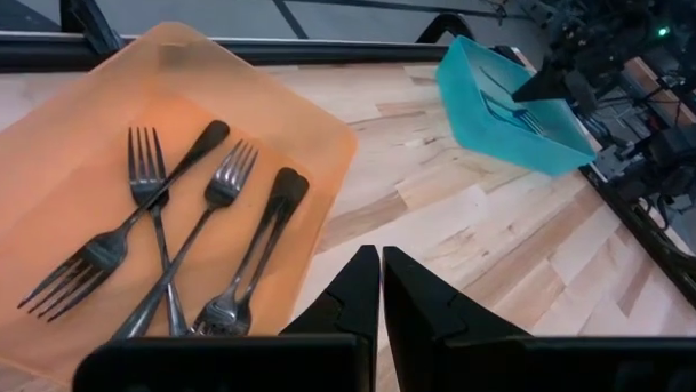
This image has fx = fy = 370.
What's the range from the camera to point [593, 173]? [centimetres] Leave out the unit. 70.2
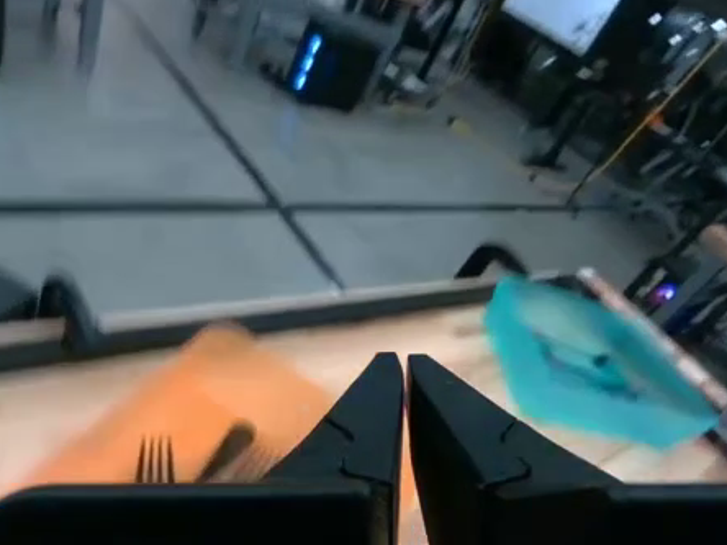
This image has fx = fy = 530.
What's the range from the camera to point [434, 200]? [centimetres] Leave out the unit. 316.4
